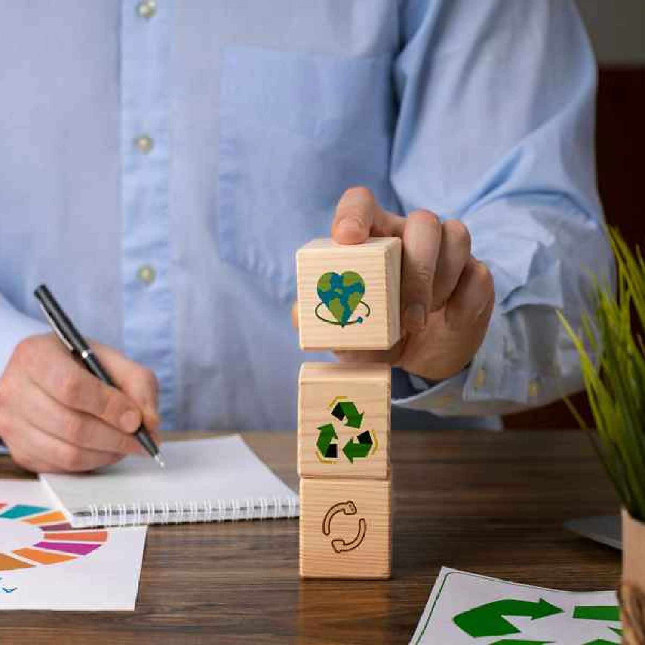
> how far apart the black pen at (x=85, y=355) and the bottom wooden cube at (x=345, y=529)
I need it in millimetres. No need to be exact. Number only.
273
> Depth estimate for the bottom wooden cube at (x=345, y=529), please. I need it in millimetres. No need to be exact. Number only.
825
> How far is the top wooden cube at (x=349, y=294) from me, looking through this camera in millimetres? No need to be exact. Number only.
794
